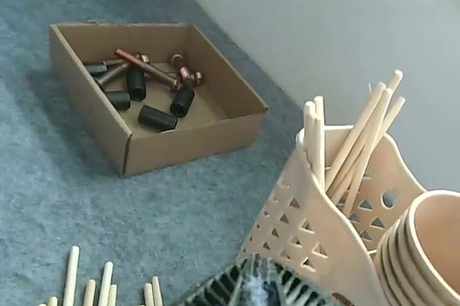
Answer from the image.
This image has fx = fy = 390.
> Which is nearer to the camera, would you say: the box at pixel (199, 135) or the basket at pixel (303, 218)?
The basket, I think.
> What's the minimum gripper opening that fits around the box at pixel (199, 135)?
Approximately 16.1 cm.
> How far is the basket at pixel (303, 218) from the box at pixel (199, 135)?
18.1 cm
